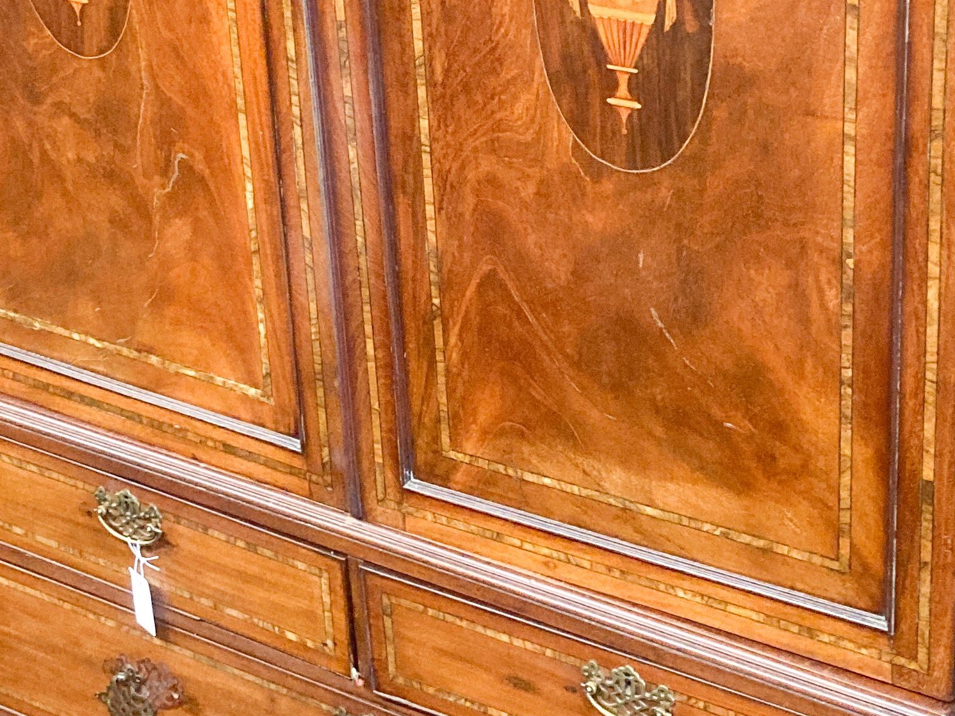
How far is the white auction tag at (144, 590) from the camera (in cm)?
214.5
